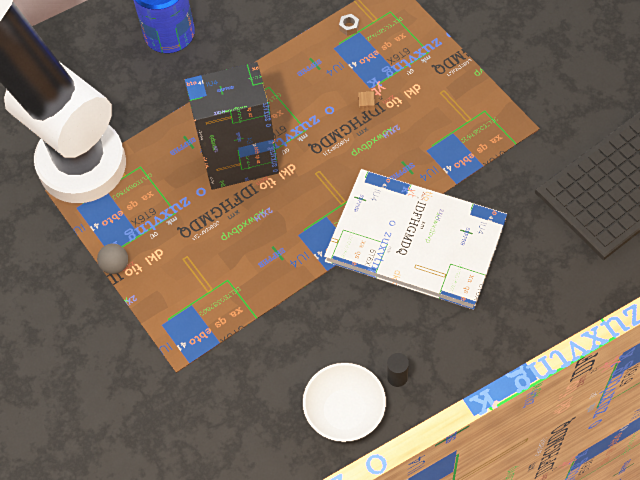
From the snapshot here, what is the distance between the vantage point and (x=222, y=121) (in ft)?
5.177

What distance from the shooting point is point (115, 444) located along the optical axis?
1560mm

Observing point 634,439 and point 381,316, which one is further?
point 381,316

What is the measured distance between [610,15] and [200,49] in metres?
0.589

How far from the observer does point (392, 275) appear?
1.628 metres

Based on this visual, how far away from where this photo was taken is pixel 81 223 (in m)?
1.701

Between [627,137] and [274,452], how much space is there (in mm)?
634

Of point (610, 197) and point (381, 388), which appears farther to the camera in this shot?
point (610, 197)

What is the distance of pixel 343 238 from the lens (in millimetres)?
1656

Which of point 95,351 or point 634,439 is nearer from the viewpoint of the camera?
point 634,439

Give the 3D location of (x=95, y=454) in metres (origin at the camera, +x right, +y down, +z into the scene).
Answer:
(-0.274, 0.262, 1.555)

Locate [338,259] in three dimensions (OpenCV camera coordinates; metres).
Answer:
(0.024, 0.025, 1.642)

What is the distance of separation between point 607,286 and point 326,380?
0.382 m

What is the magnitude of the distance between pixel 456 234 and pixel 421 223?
0.157ft

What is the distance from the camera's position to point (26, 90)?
1.490m

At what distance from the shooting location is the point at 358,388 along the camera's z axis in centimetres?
157.1

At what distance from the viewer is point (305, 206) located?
5.570 feet
